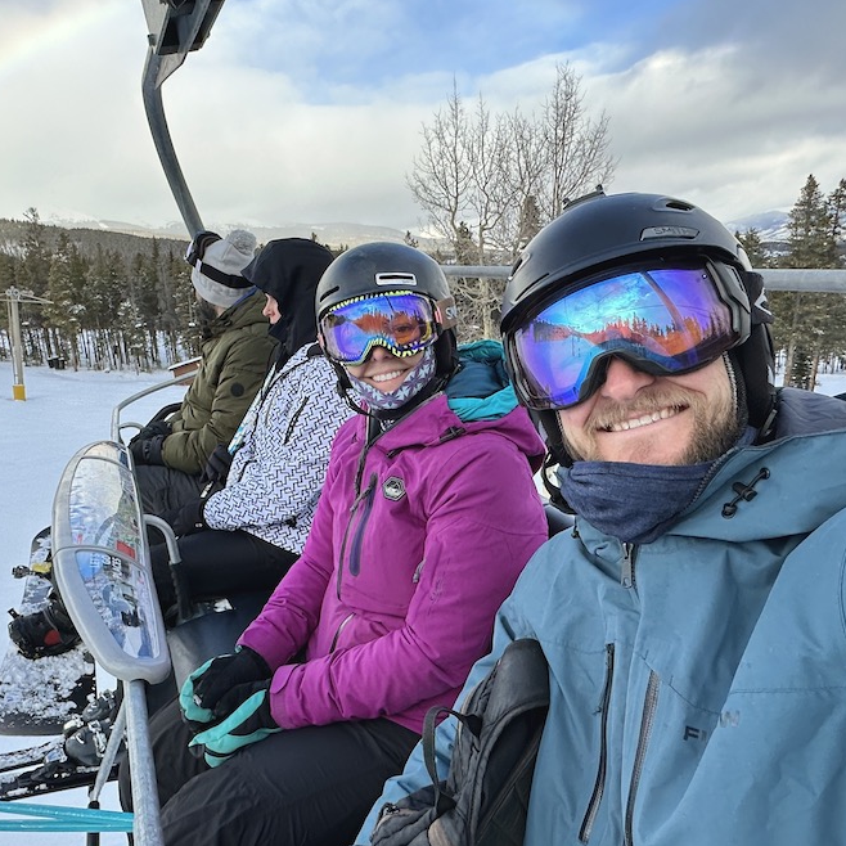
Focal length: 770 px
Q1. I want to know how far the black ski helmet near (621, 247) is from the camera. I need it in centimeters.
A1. 70.3 centimeters

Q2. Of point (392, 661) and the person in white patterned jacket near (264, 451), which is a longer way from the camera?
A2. the person in white patterned jacket near (264, 451)

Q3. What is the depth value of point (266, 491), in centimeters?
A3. 144.6 centimeters

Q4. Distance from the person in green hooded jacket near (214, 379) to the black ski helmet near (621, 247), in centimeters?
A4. 138.4 centimeters

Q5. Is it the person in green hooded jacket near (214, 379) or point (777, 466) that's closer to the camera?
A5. point (777, 466)

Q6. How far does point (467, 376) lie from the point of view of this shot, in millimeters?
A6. 1110 millimeters

